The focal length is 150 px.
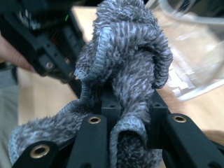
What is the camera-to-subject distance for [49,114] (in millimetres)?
246

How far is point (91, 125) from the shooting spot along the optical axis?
6.8 centimetres

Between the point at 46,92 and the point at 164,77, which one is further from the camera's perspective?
the point at 46,92

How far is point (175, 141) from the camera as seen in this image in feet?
0.196

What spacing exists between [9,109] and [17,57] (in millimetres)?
199

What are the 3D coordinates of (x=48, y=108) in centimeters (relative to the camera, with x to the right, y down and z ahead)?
(-10.5, 4.1, 25.1)

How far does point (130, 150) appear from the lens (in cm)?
7.8

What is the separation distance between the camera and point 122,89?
90 millimetres

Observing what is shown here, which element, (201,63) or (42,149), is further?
(201,63)

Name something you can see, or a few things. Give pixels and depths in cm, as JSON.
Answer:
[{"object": "grey fuzzy cloth", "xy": [131, 59], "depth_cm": 9.2}]

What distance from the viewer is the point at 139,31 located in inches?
3.40

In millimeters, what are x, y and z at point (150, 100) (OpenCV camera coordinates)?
(22, 9, 86)

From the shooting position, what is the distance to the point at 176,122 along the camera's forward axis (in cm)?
6.9

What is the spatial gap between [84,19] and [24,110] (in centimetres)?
28.0

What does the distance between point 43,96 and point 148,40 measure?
226 millimetres

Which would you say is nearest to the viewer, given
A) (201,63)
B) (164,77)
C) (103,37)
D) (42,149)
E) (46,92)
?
(42,149)

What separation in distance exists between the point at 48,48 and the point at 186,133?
0.136 m

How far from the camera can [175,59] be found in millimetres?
400
